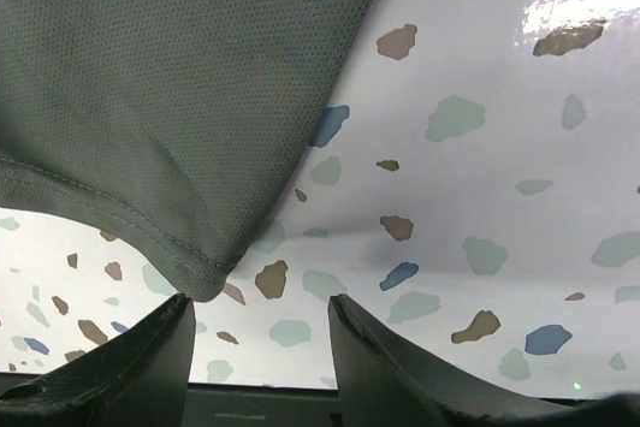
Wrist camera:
**Question:** In this wrist-cam shot, is the grey cloth seen at (136, 94) on the left or the right side of the fingers?
**Answer:** Left for the grey cloth seen at (136, 94).

**Question:** how far in front of the tool tip is the grey cloth seen at (136, 94), along the approach
**Answer:** 1.9 inches more.

